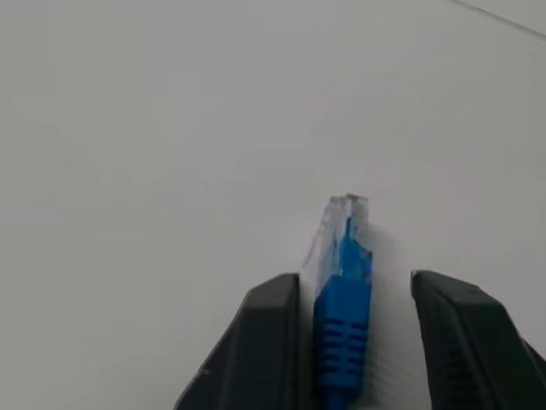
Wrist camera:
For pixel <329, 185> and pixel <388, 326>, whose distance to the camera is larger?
Pixel <329, 185>
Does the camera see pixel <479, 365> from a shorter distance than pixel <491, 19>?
Yes
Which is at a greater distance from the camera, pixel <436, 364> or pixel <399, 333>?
Pixel <399, 333>
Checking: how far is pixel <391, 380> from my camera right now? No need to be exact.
Around 9 cm
